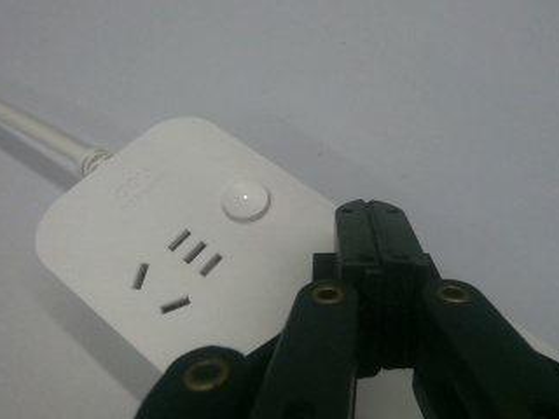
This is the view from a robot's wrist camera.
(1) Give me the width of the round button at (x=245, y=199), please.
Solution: about 0.6 inches
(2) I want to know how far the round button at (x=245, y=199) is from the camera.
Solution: about 4.7 inches
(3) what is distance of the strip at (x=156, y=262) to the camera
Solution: about 4.2 inches
